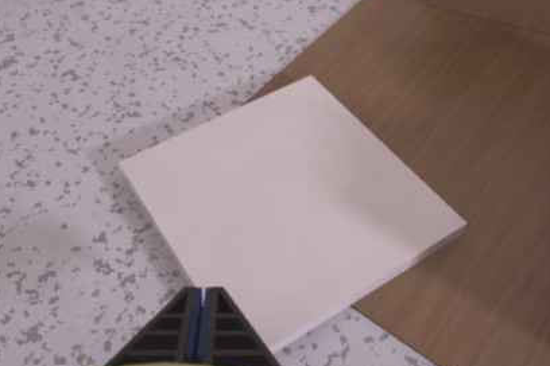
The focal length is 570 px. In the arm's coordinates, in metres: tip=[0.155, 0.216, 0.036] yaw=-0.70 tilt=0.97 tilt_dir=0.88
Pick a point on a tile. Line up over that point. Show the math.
Tile: at (289, 209)
Going straight down, the gripper lands at: (210, 340)
Gap right in the image ≈ 0.025 m
Gap up in the image ≈ 0.040 m
Image right, in the arm's axes = (cos(yaw), sin(yaw)) = (cos(-0.70), sin(-0.70)) = (0.765, -0.644)
Image up, in the arm's axes = (-sin(yaw), cos(yaw)) = (0.644, 0.765)
Move = gap right · image right + gap up · image up = 0.025 · (0.765, -0.644) + 0.040 · (0.644, 0.765) = (0.045, 0.015) m
Target = tip + move = (0.155, 0.216) + (0.045, 0.015) = (0.200, 0.231) m
Distance to move = √(0.045² + 0.015²) = 0.047 m
Lined up to begin with (within 0.02 m)? 0.047 ≥ 0.02, so no
